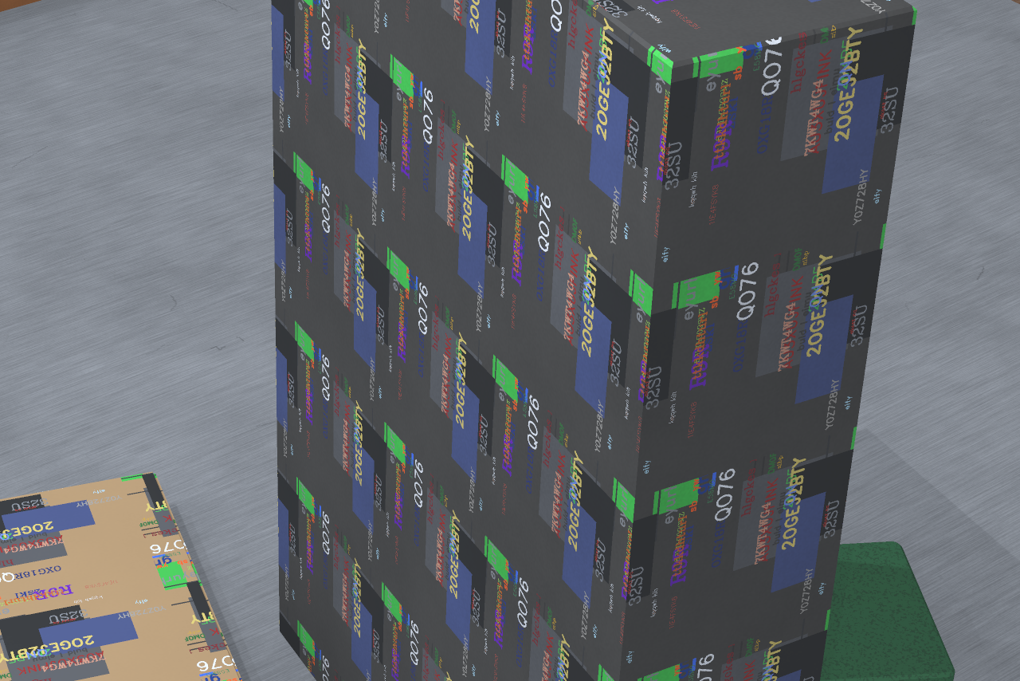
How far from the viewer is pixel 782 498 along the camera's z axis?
57.9 centimetres

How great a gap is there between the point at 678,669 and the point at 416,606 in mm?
111

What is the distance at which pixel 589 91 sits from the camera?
525 millimetres

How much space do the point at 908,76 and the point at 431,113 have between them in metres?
0.57

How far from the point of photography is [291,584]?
765 mm

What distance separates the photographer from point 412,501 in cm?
66.5

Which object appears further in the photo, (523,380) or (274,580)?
(274,580)

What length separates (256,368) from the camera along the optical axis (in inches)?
35.74

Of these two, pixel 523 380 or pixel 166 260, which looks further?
pixel 166 260

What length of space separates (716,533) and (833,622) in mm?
200

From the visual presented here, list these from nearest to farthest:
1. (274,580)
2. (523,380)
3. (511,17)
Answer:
(511,17)
(523,380)
(274,580)

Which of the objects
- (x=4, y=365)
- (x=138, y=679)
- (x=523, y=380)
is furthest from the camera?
(x=4, y=365)

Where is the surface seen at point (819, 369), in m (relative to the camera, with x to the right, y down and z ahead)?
(0.070, 0.007, 0.562)

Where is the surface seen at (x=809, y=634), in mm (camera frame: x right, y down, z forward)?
(73, 72, 610)

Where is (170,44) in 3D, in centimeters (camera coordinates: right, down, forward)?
(-15.3, -13.3, 111.9)

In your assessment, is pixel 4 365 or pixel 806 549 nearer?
pixel 806 549

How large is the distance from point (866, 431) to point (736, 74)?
0.41 metres

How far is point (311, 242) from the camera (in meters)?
0.68

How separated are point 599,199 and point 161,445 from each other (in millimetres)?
368

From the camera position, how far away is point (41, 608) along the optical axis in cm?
76.5

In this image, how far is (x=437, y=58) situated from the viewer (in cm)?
58.4

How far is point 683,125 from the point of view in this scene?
0.50m

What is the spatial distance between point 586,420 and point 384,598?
0.15 meters
